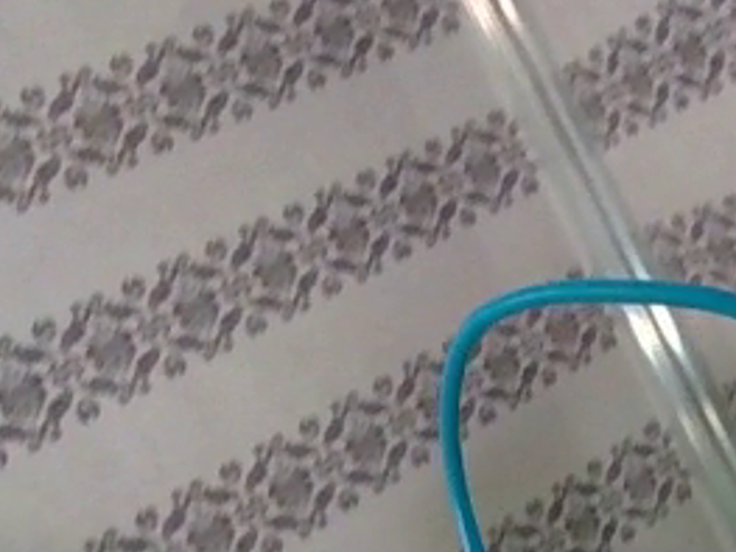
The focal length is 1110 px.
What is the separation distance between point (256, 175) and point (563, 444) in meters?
0.297

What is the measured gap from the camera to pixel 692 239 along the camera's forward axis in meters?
0.777

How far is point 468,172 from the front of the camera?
81.9 centimetres

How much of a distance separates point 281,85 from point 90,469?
28.5 centimetres

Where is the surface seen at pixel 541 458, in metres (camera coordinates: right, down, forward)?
(0.129, 0.135, 0.803)

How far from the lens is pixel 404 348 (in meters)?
0.782

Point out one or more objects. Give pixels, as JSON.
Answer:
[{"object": "blue cable", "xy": [659, 292]}]

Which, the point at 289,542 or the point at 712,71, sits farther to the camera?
the point at 289,542

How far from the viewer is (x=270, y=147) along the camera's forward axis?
77.0 cm

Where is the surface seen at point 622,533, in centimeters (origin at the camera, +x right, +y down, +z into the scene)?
(19.3, 19.6, 81.6)

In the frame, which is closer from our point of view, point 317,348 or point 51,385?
point 51,385

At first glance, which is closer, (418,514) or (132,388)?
(132,388)

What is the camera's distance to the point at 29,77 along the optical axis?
2.375 ft

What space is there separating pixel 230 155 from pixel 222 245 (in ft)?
0.202

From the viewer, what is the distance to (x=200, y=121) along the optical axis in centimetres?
75.6

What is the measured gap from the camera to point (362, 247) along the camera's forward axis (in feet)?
2.567

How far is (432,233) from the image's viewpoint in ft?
2.628

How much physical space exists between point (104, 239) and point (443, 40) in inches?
11.37
